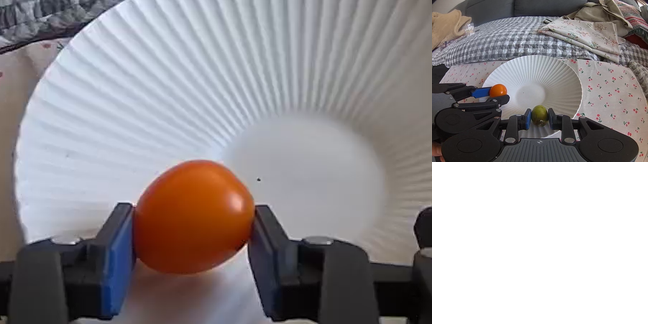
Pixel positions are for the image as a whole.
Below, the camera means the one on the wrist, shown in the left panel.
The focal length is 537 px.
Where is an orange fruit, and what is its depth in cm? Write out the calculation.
Position in the image: (194, 217)
Opposite edges: (193, 160), (193, 275)
Apparent size = 275 − 160 = 115 px
True size ≈ 3.3 cm
Distance from the camera = focal length × true size / apparent size = 537 × 3.3 / 115 = 15.4 cm
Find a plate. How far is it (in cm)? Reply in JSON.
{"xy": [273, 40], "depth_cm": 25.2}
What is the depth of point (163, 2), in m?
0.251
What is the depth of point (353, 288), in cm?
8.3
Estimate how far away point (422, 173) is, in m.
0.207
